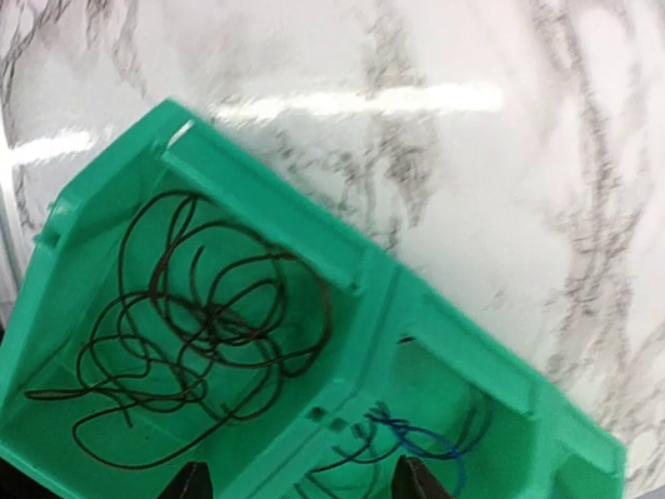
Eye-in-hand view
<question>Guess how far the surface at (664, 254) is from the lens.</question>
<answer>23.5 centimeters.</answer>
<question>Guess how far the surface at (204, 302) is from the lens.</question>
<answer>21.2 centimeters.</answer>
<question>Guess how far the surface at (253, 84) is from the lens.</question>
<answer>18.8 centimeters.</answer>
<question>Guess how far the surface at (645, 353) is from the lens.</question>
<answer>25.7 centimeters.</answer>
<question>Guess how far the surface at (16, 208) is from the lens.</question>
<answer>19.3 centimeters.</answer>
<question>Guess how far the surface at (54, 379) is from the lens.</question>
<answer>20.5 centimeters.</answer>
